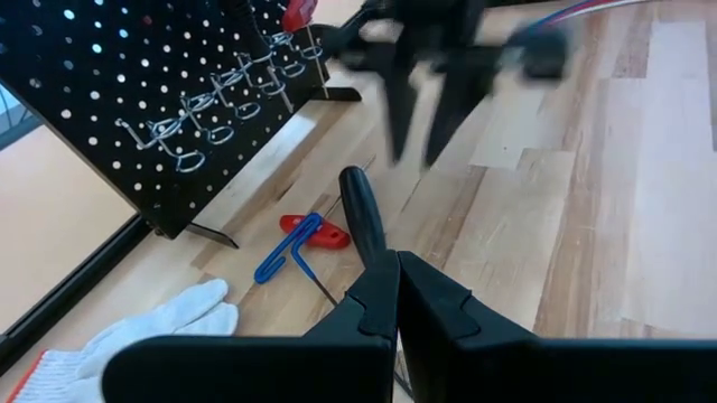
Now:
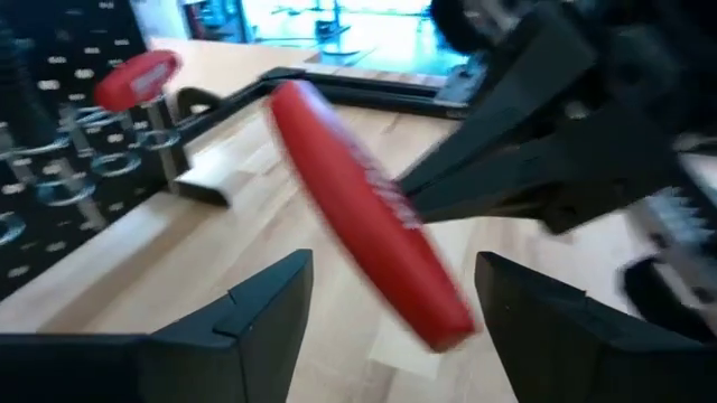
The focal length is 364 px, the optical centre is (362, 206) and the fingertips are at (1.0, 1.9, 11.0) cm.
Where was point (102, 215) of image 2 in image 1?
[289, 106]
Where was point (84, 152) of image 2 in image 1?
[277, 63]
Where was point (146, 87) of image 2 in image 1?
[305, 13]
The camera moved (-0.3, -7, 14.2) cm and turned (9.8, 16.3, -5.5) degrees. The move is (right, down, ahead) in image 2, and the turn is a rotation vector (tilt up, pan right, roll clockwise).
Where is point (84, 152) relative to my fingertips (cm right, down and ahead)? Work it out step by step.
Same point in image 1: (277, 63)
Lens distortion: small
With the camera's turn undone = (277, 63) rotated by (-9.8, -16.3, 5.5) degrees = (178, 107)
Shift in x = 178 − 84 = 94 px
Pixels from centre = 178 − 362 = -184 px
Depth = (focal length × move right − pixels from centre × move ahead) / shift = (364 × (-0.3) − (-184) × 14.2) / 94 = (-109.2 − (-2612.8)) / 94 = 2503.6 / 94 = 26.6 cm
Right of the camera ≈ -20.6 cm
Down from the camera ≈ -4.0 cm
From the fingertips = (right, down, depth) − fingertips = (-20.6, -4.0, 26.6) − (1.0, 1.9, 11.0) = (-21.6, -5.9, 15.6) cm
Would the fingertips close on that exact spot? no
